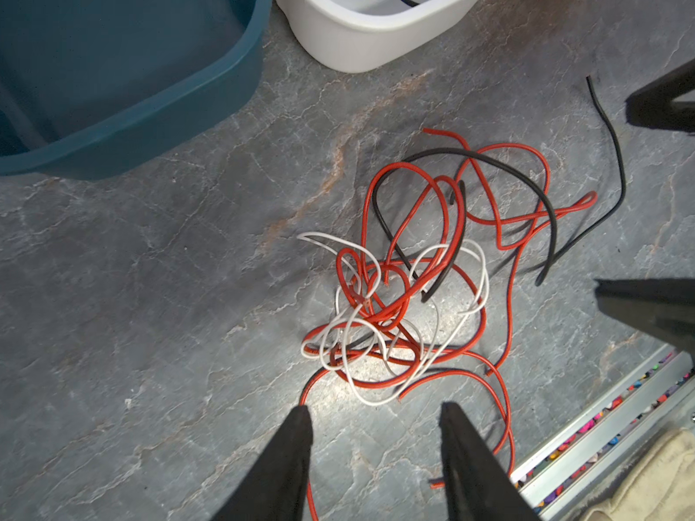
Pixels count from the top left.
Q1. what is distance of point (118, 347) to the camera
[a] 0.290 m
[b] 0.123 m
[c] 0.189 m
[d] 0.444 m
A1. c

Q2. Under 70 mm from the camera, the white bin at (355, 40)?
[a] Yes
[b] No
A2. b

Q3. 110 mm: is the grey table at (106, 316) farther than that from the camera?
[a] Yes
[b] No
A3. a

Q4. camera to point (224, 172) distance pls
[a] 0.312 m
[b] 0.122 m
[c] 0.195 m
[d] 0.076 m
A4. c

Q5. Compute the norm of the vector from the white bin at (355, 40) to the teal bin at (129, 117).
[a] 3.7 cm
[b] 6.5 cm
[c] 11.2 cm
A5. c

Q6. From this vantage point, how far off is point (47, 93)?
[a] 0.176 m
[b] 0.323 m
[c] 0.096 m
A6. a

